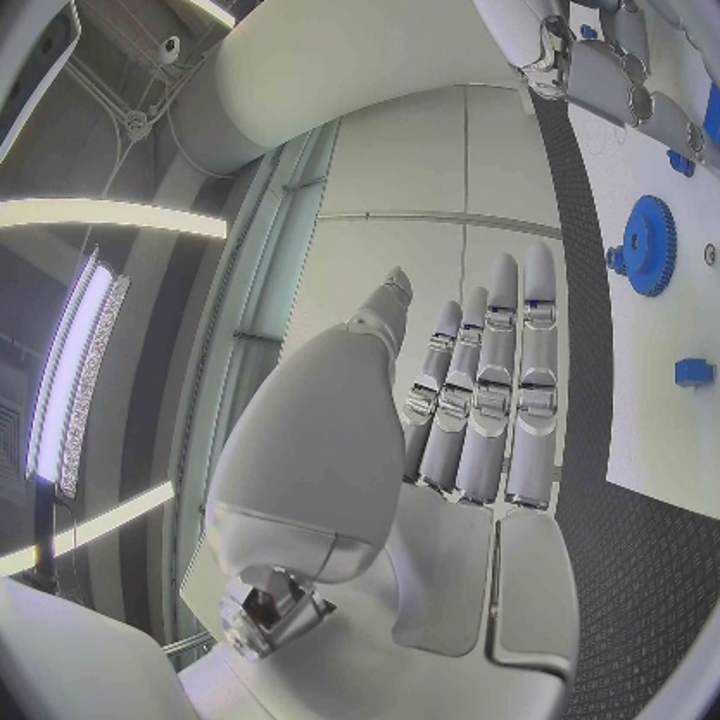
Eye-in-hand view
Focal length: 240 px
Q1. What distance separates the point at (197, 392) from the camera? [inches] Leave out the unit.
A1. 63

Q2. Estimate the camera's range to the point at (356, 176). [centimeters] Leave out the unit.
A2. 135

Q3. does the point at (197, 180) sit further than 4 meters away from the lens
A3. nope

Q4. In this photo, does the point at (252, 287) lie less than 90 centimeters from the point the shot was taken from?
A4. nope

